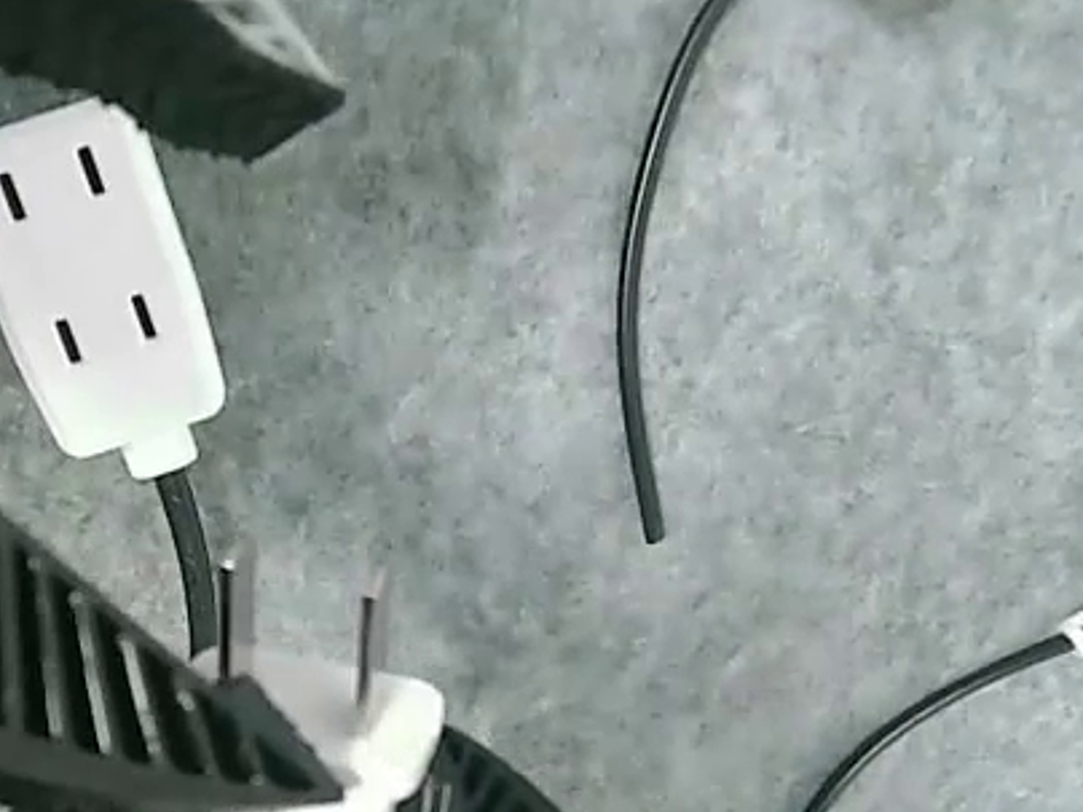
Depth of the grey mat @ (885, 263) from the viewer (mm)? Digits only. 222
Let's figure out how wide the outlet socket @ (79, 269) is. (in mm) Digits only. 30
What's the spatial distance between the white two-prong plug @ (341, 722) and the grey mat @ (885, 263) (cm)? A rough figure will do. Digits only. 16
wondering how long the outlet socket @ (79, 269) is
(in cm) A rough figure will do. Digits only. 6
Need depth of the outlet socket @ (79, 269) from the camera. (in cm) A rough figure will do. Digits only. 18
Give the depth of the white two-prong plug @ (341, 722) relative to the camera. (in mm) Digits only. 115
